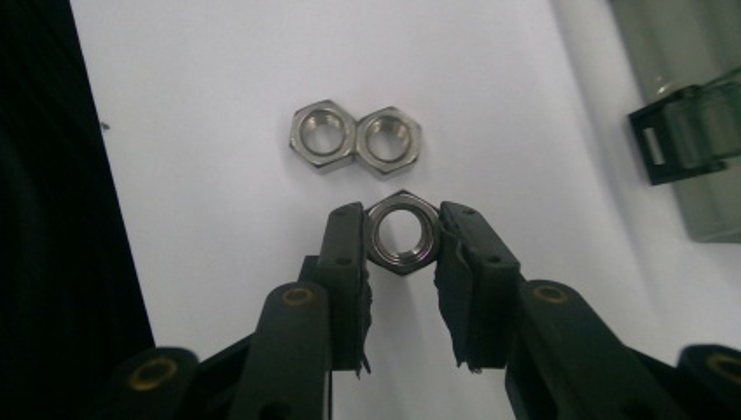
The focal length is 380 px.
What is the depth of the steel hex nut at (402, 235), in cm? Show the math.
Physical size ≈ 2.2 cm
Edges: (402, 191), (402, 275)
Size in the image = 275 − 191 = 84 px
Depth = focal length × physical size ÷ size in the image = 380 × 2.2 ÷ 84 = 10.0 cm
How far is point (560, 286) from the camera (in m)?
0.071
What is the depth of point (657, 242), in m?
0.134
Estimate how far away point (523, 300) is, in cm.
6.8
